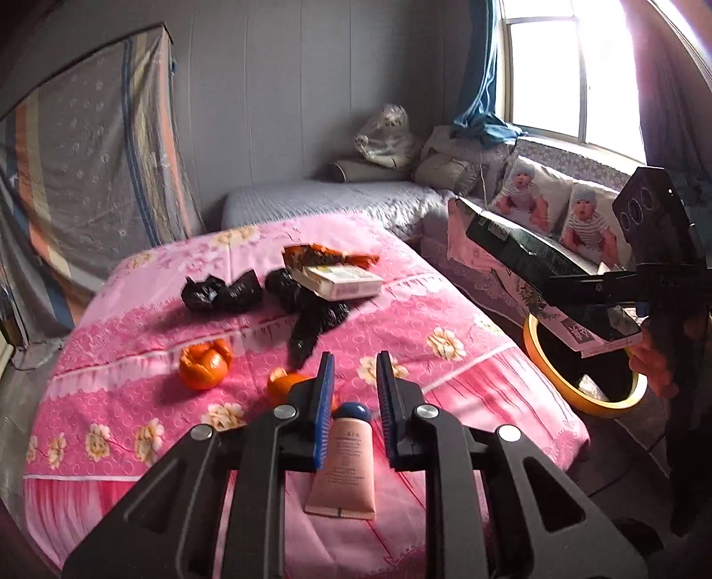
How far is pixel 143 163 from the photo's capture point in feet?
3.144

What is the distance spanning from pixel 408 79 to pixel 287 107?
109.8 centimetres

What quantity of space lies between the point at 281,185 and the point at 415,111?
4.508ft

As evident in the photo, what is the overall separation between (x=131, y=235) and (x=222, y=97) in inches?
42.76

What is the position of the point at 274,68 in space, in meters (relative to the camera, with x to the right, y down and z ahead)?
(-0.570, -1.548, 1.387)

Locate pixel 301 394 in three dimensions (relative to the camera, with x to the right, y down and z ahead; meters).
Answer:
(-0.020, 0.038, 0.093)

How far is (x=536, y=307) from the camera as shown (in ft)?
0.556

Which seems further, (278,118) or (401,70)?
(401,70)

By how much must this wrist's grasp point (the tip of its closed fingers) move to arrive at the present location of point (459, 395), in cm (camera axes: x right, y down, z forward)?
(10.1, 6.9, 11.0)

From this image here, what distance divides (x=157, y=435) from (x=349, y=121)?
7.232 feet

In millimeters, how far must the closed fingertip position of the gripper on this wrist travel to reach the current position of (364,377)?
150

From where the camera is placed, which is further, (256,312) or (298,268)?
(298,268)

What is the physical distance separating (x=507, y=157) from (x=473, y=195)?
14.18 inches

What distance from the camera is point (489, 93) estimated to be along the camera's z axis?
1.475 meters

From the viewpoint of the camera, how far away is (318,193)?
150.7 cm

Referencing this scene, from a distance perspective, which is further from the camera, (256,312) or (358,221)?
(358,221)

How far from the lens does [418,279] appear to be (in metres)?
0.424

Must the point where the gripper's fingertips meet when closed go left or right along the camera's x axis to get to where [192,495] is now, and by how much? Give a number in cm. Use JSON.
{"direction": "left", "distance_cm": 3.7}

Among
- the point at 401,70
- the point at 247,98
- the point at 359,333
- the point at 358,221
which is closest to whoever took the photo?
the point at 359,333

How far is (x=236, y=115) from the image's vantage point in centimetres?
146.7

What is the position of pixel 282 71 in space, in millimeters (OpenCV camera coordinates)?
(-518, -1538, 1425)

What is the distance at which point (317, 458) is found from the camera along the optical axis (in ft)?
0.210

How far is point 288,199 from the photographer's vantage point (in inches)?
55.65

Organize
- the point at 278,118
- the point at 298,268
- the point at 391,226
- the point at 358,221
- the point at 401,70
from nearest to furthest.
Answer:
1. the point at 298,268
2. the point at 358,221
3. the point at 391,226
4. the point at 278,118
5. the point at 401,70

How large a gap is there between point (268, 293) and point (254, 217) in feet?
2.709

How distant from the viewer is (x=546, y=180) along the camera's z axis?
1059 millimetres

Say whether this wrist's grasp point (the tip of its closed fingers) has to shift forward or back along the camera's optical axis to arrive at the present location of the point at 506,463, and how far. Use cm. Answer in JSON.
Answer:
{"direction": "back", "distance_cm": 7.9}
